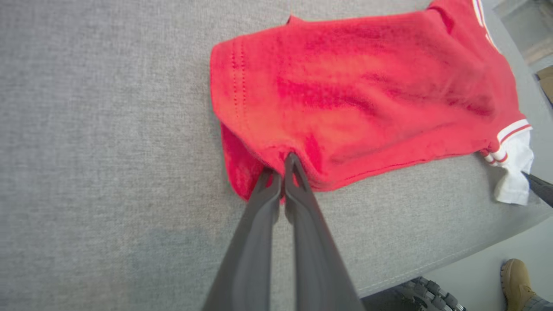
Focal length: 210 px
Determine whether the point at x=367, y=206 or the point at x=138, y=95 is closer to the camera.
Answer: the point at x=138, y=95
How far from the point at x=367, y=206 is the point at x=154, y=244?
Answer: 5.6 in
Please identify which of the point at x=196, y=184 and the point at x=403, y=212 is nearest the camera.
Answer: the point at x=196, y=184
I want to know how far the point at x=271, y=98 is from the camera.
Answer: 4.9 in
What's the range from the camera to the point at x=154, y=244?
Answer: 4.2 in
